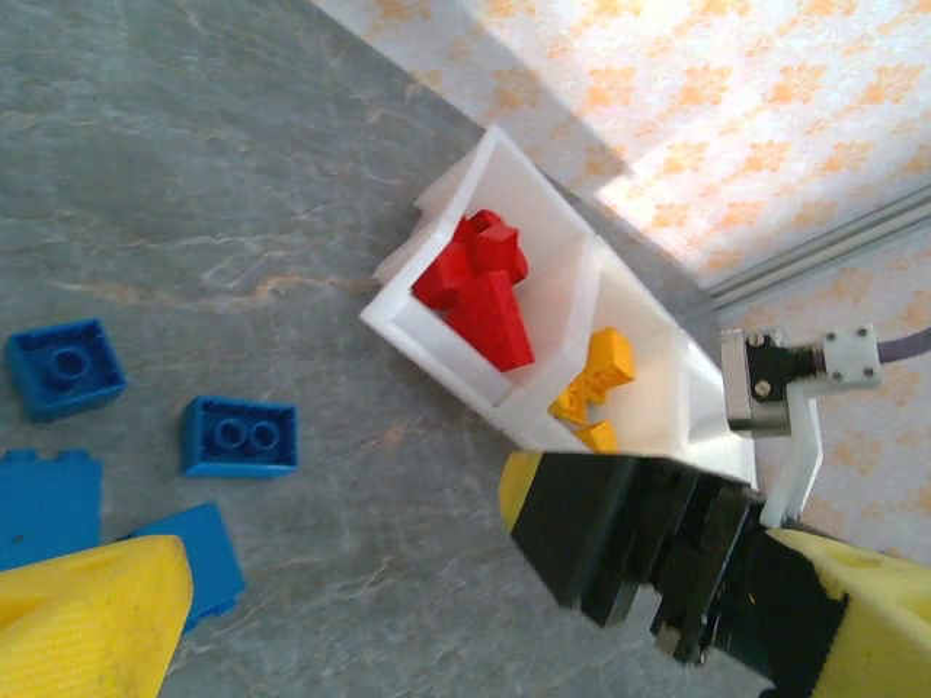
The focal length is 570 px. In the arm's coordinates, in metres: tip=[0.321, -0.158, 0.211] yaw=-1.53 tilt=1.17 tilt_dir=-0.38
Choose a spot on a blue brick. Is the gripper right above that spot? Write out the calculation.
Blue brick: pixel (66, 371)
Spot straight below the gripper: (112, 636)
Gap right in the picture ≈ -0.048 m
Gap up in the picture ≈ 0.093 m
Picture right, in the arm's axes = (cos(yaw), sin(yaw)) = (cos(-1.53), sin(-1.53)) = (0.041, -0.999)
Picture up, in the arm's axes = (-sin(yaw), cos(yaw)) = (0.999, 0.041)
Move = gap right × picture right + gap up × picture up = -0.048 × (0.041, -0.999) + 0.093 × (0.999, 0.041) = (0.091, 0.052) m
Goal = tip + move = (0.321, -0.158) + (0.091, 0.052) = (0.412, -0.106) m
Length of the move = √(0.091² + 0.052²) = 0.105 m
Lined up (within 0.02 m)? 0.105 ≥ 0.02, so no
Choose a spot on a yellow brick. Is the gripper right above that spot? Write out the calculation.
Yellow brick: pixel (600, 436)
Spot straight below the gripper: (112, 636)
Gap right in the picture ≈ 0.287 m
Gap up in the picture ≈ 0.151 m
Picture right, in the arm's axes = (cos(yaw), sin(yaw)) = (cos(-1.53), sin(-1.53)) = (0.041, -0.999)
Picture up, in the arm's axes = (-sin(yaw), cos(yaw)) = (0.999, 0.041)
Move = gap right × picture right + gap up × picture up = 0.287 × (0.041, -0.999) + 0.151 × (0.999, 0.041) = (0.163, -0.281) m
Goal = tip + move = (0.321, -0.158) + (0.163, -0.281) = (0.484, -0.439) m
Length of the move = √(0.163² + (-0.281)²) = 0.325 m
Lined up (within 0.02 m)? 0.325 ≥ 0.02, so no
